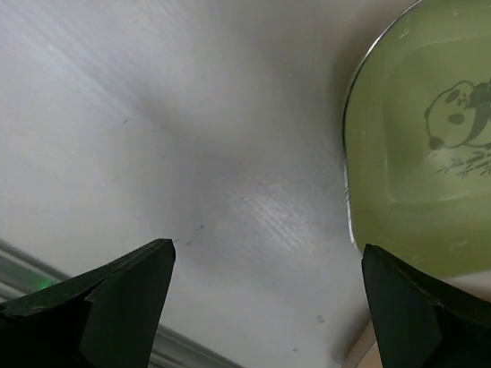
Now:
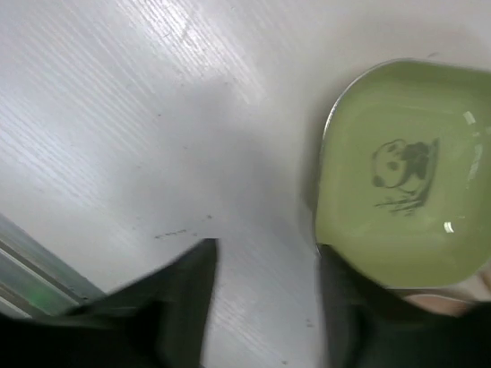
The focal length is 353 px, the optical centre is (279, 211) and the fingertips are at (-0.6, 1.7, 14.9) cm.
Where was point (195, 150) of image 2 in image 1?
[171, 159]
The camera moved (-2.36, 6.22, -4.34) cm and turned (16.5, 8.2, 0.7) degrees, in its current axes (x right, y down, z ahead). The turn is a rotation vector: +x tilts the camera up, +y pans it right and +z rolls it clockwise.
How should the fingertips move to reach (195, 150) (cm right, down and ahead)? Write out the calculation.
Same point in image 1: (171, 159)
Lens distortion: small
Corrected for the turn = (171, 159) rotated by (-16.5, -8.2, -0.7) degrees = (113, 263)
Shift in y = 263 - 150 = 113 px
Pixels from centre = 263 - 211 = 52 px
Depth = (focal length · move down - pixels from centre · move ahead) / shift = (353 · 6.22 - 52 · (-4.34)) / 113 = (2195.66 - (-225.68)) / 113 = 2421.34 / 113 = 21.4 cm
Right of the camera = (x - centre x) · depth / focal length = (195 - 279) · 21.4 / 353 = -5.1 cm
Down from the camera = (y - centre y) · depth / focal length = (150 - 211) · 21.4 / 353 = -3.7 cm
Offset = (right, down, depth) - fingertips = (-5.1, -3.7, 21.4) - (-0.6, 1.7, 14.9) = (-4.5, -5.4, 6.5) cm
Between the fingers? no
